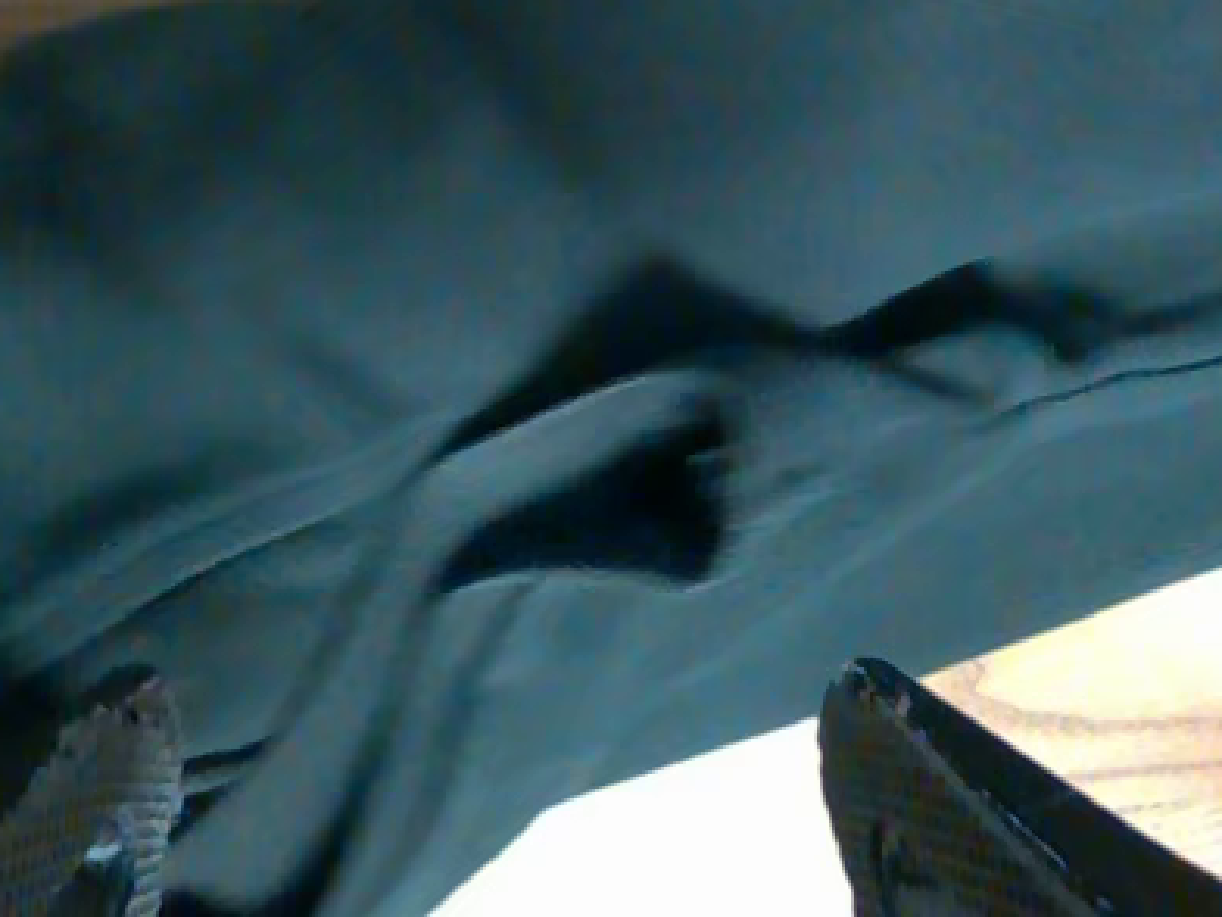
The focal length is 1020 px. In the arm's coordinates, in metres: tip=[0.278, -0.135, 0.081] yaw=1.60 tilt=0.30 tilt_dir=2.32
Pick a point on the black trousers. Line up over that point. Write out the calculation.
Black trousers: at (528, 388)
Spot straight below the gripper: (387, 432)
Gap right in the image ≈ 0.025 m
Gap up in the image ≈ 0.006 m
Image right, in the arm's axes = (cos(yaw), sin(yaw)) = (cos(1.60), sin(1.60)) = (-0.029, 1.000)
Image up, in the arm's axes = (-sin(yaw), cos(yaw)) = (-1.000, -0.029)
Move = gap right * image right + gap up * image up = 0.025 * (-0.029, 1.000) + 0.006 * (-1.000, -0.029) = (-0.007, 0.025) m
Goal = tip + move = (0.278, -0.135) + (-0.007, 0.025) = (0.271, -0.110) m
Length of the move = sqrt((-0.007)^2 + 0.025^2) = 0.026 m
Lined up before moving (within 0.02 m)? 0.026 >= 0.02, so no
